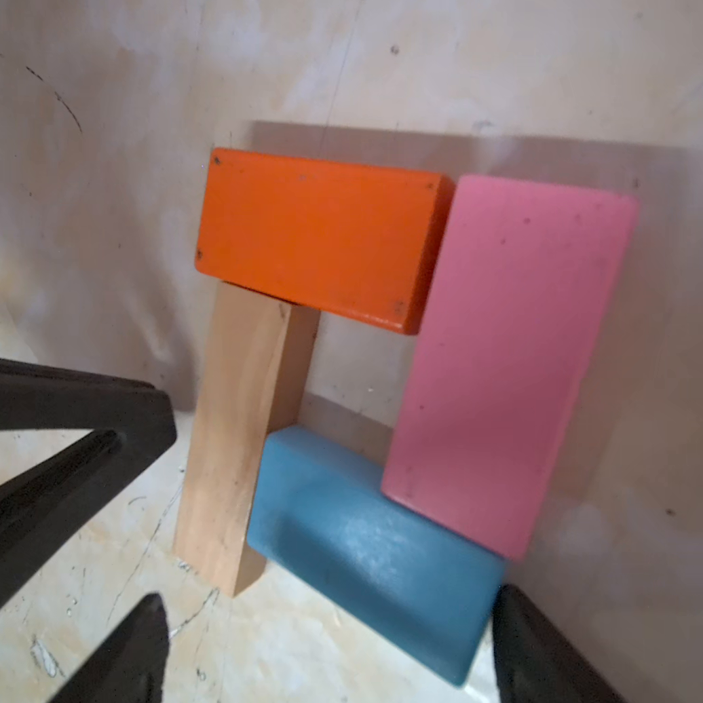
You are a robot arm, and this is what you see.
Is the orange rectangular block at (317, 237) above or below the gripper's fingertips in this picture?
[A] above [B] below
[A]
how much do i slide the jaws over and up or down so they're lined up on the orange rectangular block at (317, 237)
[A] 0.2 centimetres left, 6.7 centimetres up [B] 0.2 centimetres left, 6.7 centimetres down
[A]
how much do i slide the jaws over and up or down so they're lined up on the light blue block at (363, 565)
0.8 centimetres right, 0.8 centimetres up
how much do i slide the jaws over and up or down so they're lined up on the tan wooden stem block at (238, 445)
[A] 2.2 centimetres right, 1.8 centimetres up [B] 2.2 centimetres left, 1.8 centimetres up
[B]
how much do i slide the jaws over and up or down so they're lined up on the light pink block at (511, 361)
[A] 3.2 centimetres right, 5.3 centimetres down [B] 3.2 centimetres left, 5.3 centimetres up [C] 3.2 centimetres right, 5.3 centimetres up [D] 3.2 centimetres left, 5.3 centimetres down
[C]
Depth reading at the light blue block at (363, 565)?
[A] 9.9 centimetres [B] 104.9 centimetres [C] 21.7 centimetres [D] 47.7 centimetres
[A]
